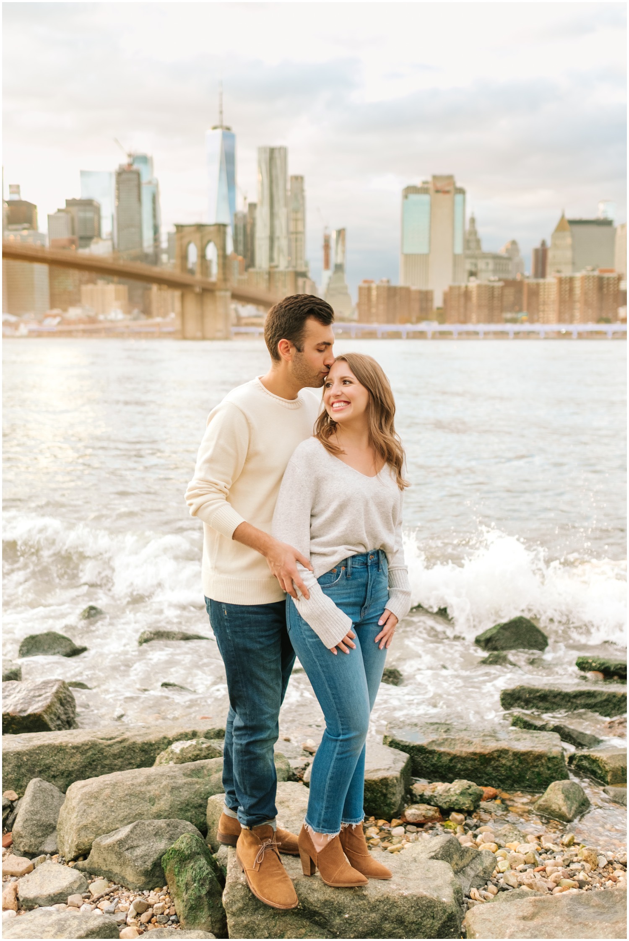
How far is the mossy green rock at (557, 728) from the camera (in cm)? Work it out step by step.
Opposite edges: (512, 716), (598, 744)
Actual span ≈ 39.5 cm
Span in pixels = √((598 − 512)² + (744 − 716)²) = 90 px
Focal length ≈ 800 px
Depth = focal length × actual span / span in pixels = 800 × 39.5 / 90 = 351.1 cm
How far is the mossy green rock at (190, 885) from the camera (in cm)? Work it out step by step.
Opposite edges: (185, 833), (218, 937)
Actual span ≈ 28.6 cm
Span in pixels = √((218 − 185)² + (937 − 833)²) = 109 px
Depth = focal length × actual span / span in pixels = 800 × 28.6 / 109 = 209.9 cm
